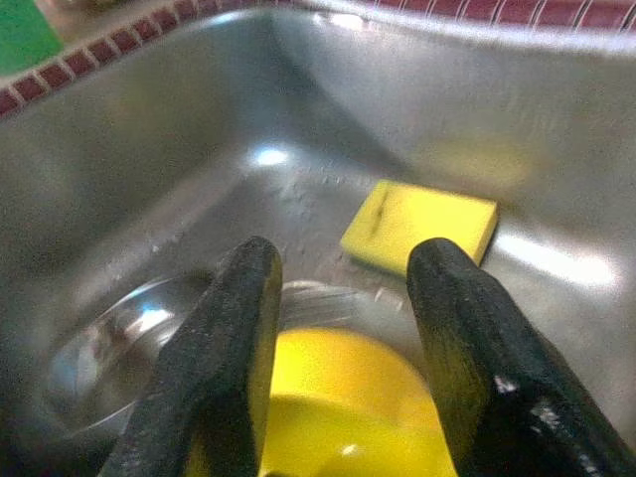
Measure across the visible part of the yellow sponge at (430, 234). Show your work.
Actual span ≈ 9.5 cm
Edge pixels: (354, 219), (486, 245)
Span in pixels = √((486 - 354)² + (245 - 219)²) = 135 px
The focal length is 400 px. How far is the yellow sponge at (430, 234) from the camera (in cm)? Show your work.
Depth = focal length · actual span / span in pixels = 400 · 9.5 / 135 = 28.1 cm
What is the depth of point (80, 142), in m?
0.303
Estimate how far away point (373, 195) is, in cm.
31.2
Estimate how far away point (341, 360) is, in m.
0.160
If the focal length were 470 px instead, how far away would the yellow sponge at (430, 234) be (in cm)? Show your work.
Depth = focal length · actual span / span in pixels = 470 · 9.5 / 135 = 33.1 cm
